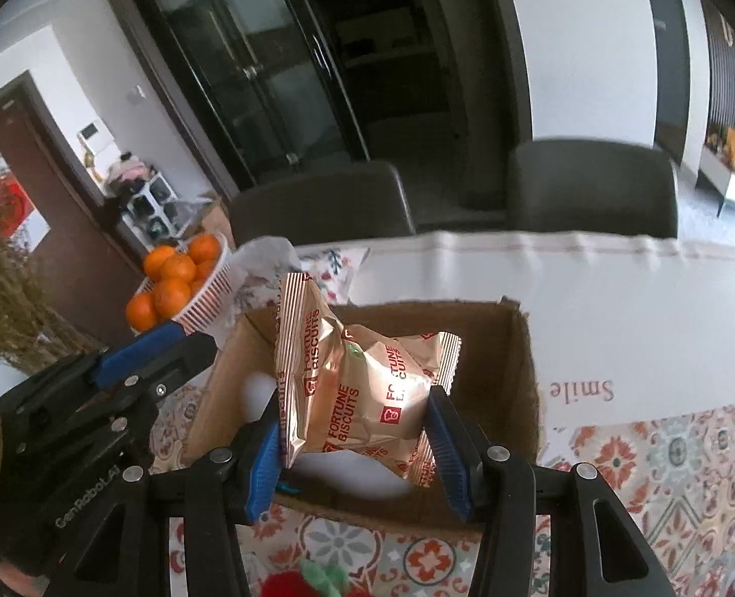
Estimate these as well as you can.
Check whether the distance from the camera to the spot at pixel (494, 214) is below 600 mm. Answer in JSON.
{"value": false}

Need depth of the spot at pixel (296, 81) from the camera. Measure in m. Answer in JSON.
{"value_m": 1.096}

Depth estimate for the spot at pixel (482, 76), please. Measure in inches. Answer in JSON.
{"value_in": 39.9}

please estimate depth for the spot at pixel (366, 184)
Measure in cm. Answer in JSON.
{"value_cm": 48.2}

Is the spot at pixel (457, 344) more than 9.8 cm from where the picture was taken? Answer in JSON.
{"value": true}

